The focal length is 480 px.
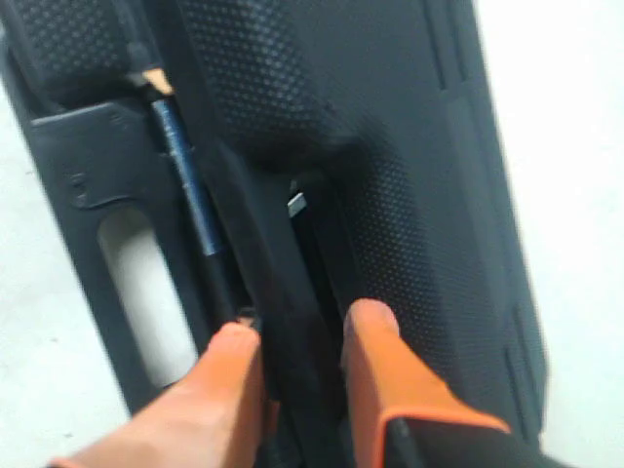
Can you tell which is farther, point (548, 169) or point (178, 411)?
point (548, 169)

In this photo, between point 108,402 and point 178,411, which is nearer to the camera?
point 178,411

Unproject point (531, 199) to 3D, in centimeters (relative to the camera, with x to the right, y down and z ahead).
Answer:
(16.0, -1.1, 35.0)

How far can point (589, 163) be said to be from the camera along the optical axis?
0.368 meters

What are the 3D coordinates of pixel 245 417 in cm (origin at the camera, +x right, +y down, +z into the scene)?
(-1.2, 3.6, 8.7)

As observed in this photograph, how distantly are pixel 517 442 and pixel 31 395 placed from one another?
24.4cm

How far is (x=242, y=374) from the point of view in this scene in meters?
0.085

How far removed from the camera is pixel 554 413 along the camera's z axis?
0.378 meters

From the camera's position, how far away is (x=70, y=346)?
0.241 meters

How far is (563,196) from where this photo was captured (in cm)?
36.1

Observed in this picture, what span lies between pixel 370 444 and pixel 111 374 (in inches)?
7.80

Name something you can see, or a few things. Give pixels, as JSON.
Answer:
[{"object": "dark blue tool shaft", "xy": [185, 185]}]

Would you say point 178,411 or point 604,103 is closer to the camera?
point 178,411

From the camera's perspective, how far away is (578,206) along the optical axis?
0.368 metres

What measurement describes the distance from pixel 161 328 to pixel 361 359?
0.605 ft

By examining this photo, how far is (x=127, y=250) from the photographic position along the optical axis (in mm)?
248

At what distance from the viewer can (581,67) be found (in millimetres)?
357

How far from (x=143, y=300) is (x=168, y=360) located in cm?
3.6
